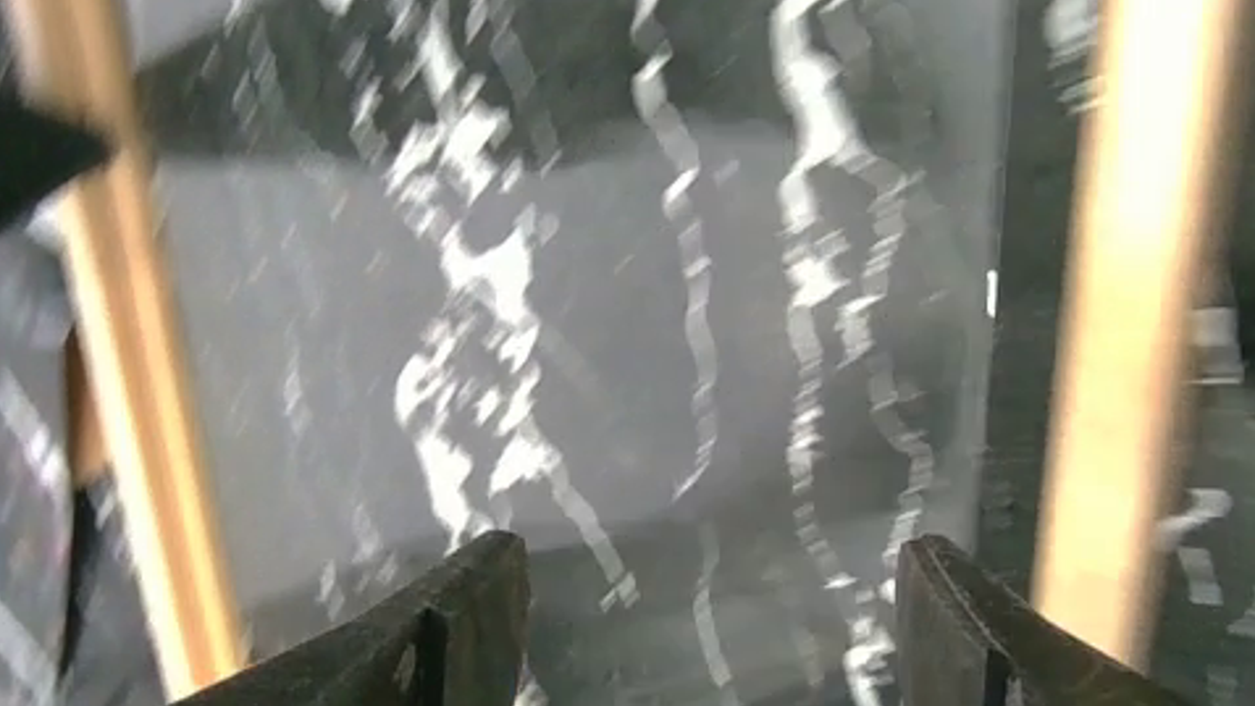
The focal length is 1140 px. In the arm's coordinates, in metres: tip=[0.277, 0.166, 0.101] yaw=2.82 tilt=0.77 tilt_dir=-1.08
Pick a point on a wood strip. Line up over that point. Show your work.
Wood strip: at (1151, 282)
Going straight down, the gripper lands at: (984, 374)
Error right in the picture ~ 0.031 m
Error up in the picture ~ 0.024 m
Picture right, in the arm's axes = (cos(yaw), sin(yaw)) = (cos(2.82), sin(2.82)) = (-0.949, 0.316)
Picture up, in the arm's axes = (-sin(yaw), cos(yaw)) = (-0.316, -0.949)
Move = error right * picture right + error up * picture up = 0.031 * (-0.949, 0.316) + 0.024 * (-0.316, -0.949) = (-0.037, -0.013) m
Target = tip + move = (0.277, 0.166) + (-0.037, -0.013) = (0.240, 0.153) m
Length of the move = sqrt((-0.037)**2 + (-0.013)**2) = 0.039 m
Lined up already (within 0.02 m)? 0.039 >= 0.02, so no
